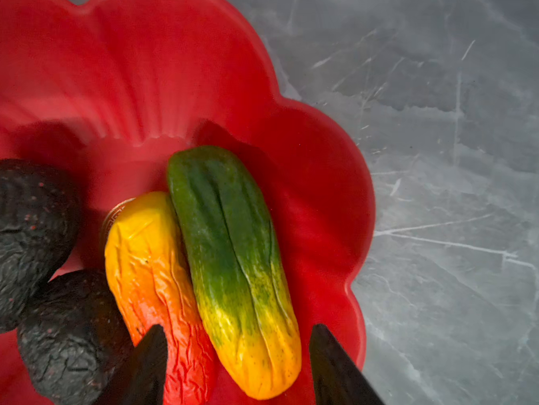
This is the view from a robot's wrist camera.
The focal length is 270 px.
Based on this photo, does the red dish at [124, 56] appear right of the end effector? Yes or no?
No.
Answer right or left: where is the red dish at [124, 56] relative to the glossy green-to-yellow fruit at [228, 251] in the photo?
Left.
If the robot picked up the red dish at [124, 56], which way would it have to carry it in the image to reach the glossy green-to-yellow fruit at [228, 251], down or up?
Down.
Would the gripper's fingertips pass the red dish at [124, 56] on a forward move of 5 centimetres? Yes or no?
No.
